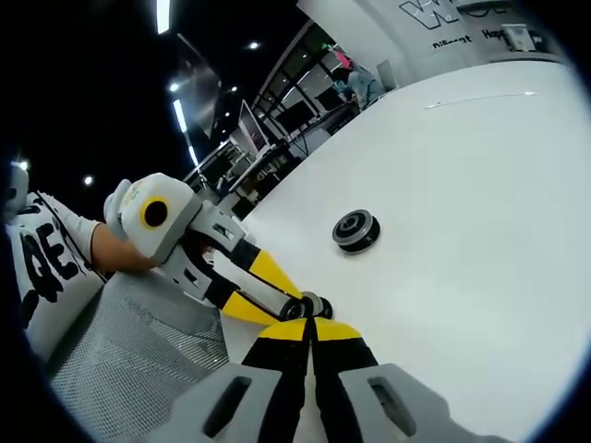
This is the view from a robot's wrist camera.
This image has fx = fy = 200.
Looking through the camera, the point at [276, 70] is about 311.4 centimeters away.
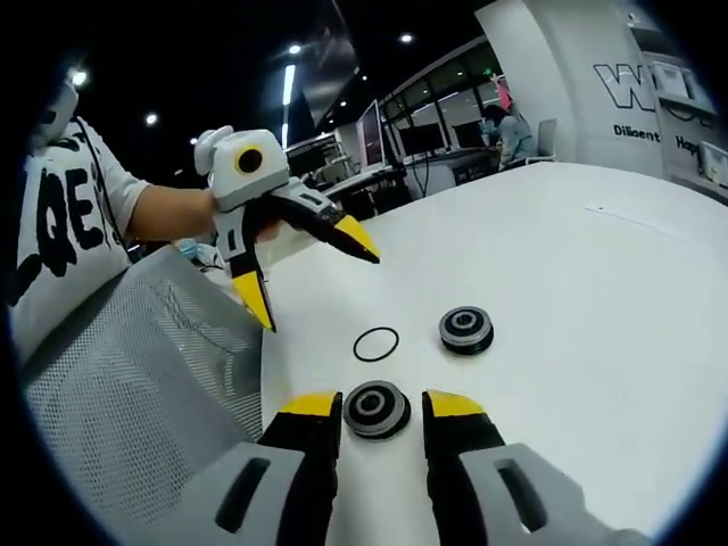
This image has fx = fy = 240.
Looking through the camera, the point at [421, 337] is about 20.5 centimeters away.
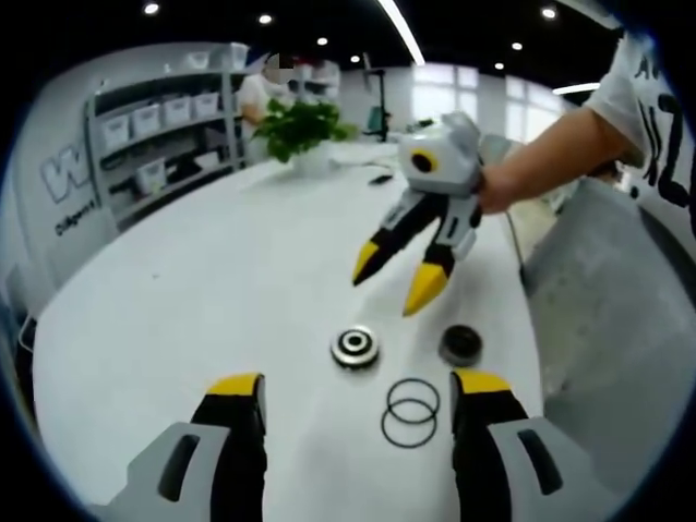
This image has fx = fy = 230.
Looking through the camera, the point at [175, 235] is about 47.0 centimeters away.
